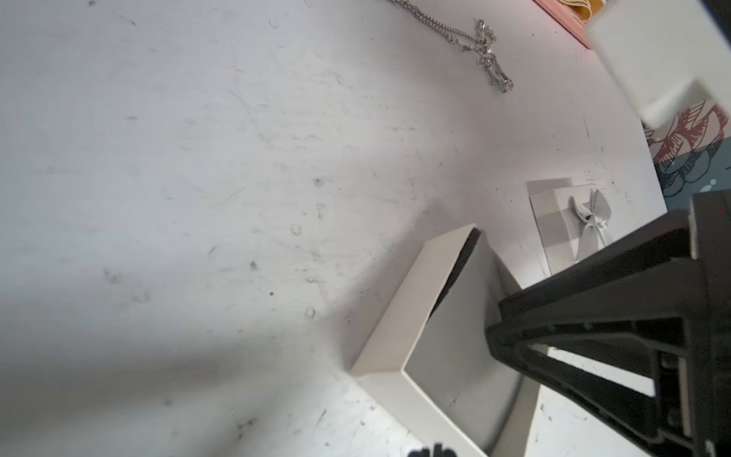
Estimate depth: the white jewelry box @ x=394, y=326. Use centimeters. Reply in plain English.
The range from the camera to the white jewelry box @ x=394, y=326 is 14cm.

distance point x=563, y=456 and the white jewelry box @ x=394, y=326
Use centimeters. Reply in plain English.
Measured in 3D, the distance from point x=563, y=456 to the white jewelry box @ x=394, y=326 is 15cm.

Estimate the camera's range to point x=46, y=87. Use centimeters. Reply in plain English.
The range from the camera to point x=46, y=87 is 12cm.

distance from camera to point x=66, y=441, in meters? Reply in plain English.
The camera is separated from point x=66, y=441 by 0.10m.

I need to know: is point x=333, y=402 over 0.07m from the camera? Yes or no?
Yes

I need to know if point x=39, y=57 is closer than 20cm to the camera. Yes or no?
Yes

